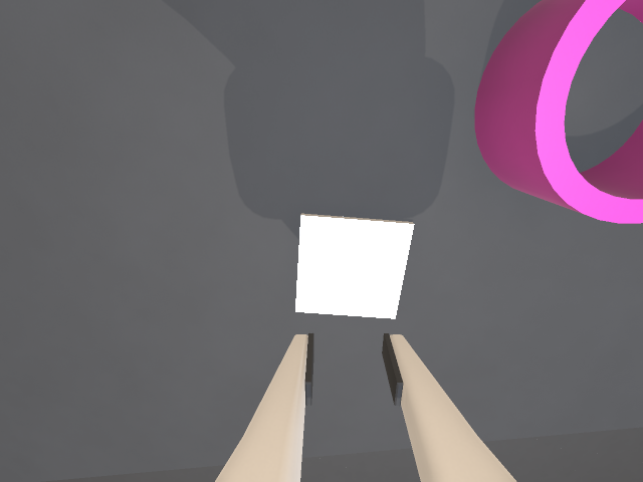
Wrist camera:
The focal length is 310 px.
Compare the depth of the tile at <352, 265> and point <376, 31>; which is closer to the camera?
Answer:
point <376, 31>
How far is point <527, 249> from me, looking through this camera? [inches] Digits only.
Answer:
7
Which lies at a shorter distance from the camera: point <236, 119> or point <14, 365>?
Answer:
point <236, 119>
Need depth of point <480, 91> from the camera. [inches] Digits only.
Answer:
6
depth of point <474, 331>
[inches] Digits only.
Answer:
8
